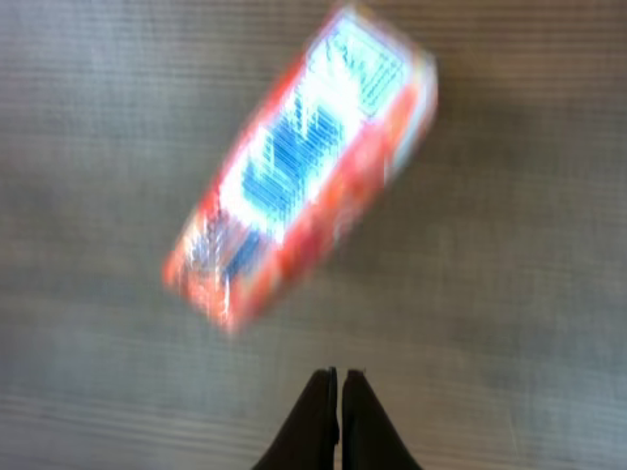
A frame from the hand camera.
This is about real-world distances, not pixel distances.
Input: How far are the point at (534, 367) and the point at (514, 327) from each other?
Output: 0.7 inches
Input: Where along the depth axis is the point at (213, 219), counting from the camera?
(a) 7.0 inches (b) 3.8 inches (c) 2.1 inches
Output: b
Input: I'd like the distance from the camera to the point at (28, 123).
(a) 11.2 inches (b) 6.2 inches
Output: b
Input: From where this photo was taken, how far away is the point at (534, 367)?
(a) 10.4 inches (b) 5.6 inches
Output: b
Input: In this image, which is closer: the point at (516, 195) or the point at (105, 214)?
(a) the point at (105, 214) (b) the point at (516, 195)
Output: b
Input: How far apart, point to point, are the point at (213, 219) and the point at (208, 67)?
(a) 2.7 inches (b) 0.7 inches (c) 1.3 inches (d) 5.4 inches
Output: a
